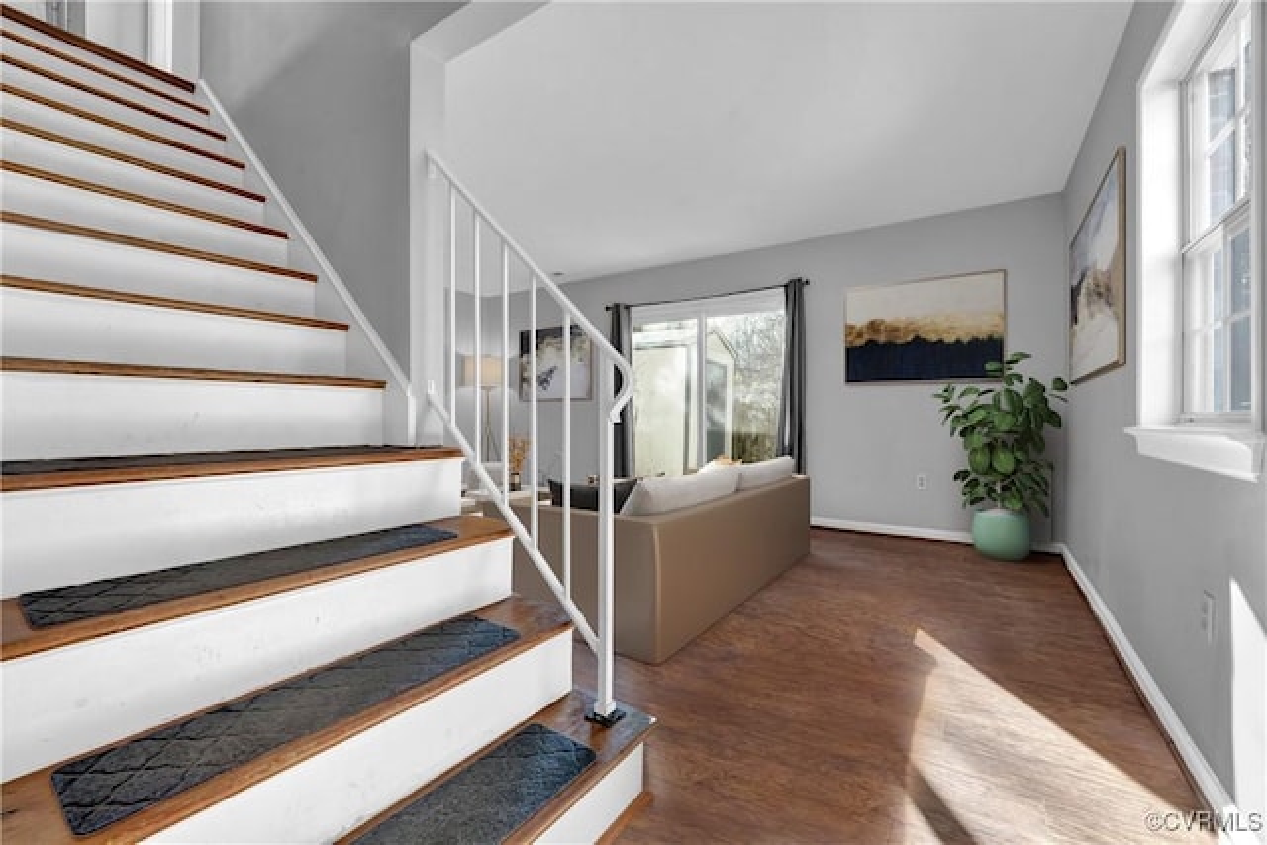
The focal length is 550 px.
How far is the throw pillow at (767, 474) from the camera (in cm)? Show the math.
Edge pixels: (739, 477), (796, 467)
Actual span ≈ 35.7 cm
Span in pixels = √((796 − 739)² + (477 − 467)²) = 58 px
Depth = focal length × actual span ÷ span in pixels = 550 × 35.7 ÷ 58 = 338.5 cm
